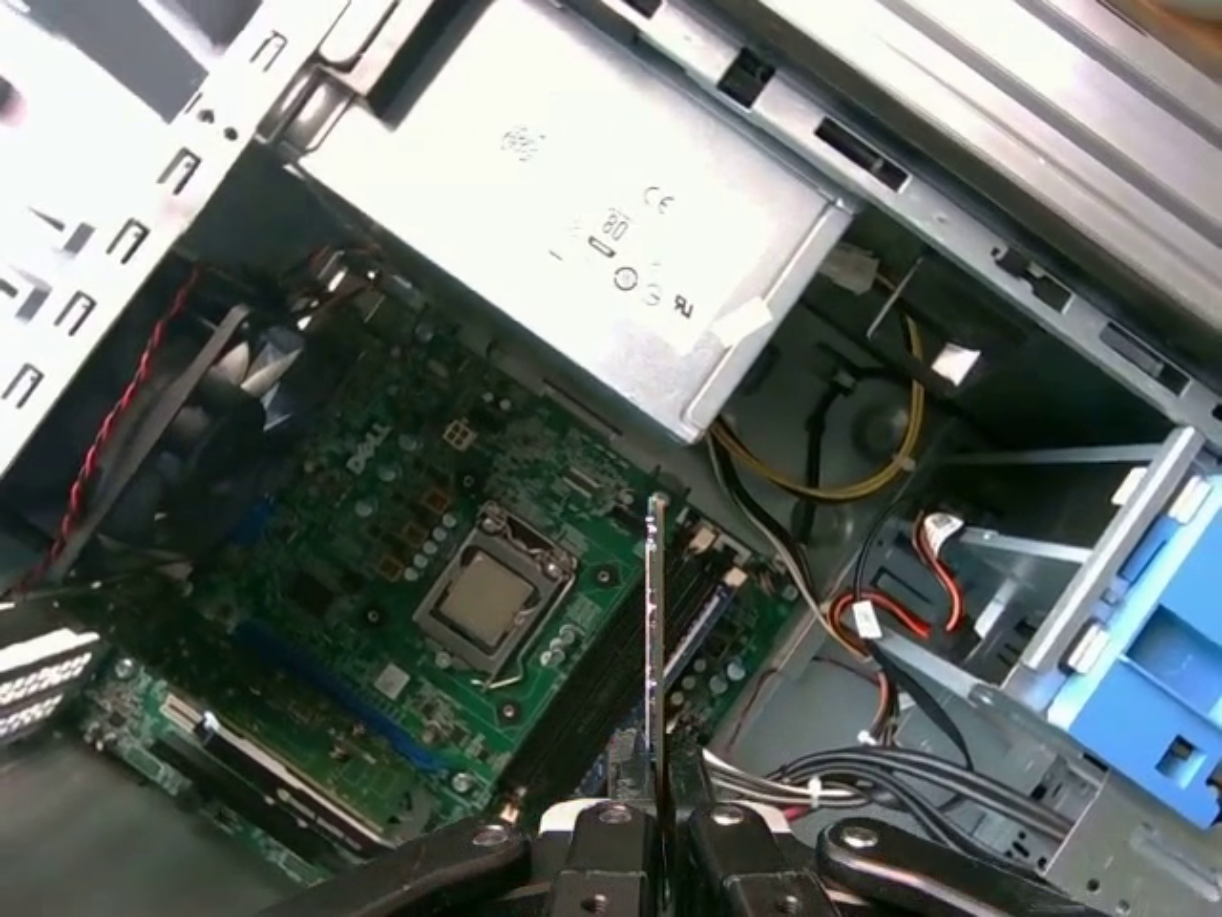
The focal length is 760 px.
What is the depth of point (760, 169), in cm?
20.4
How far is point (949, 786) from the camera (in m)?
0.270
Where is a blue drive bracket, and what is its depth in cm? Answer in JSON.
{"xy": [1142, 707], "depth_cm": 19.2}
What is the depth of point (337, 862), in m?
0.339
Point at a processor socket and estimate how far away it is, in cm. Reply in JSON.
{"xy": [506, 577], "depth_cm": 33.8}
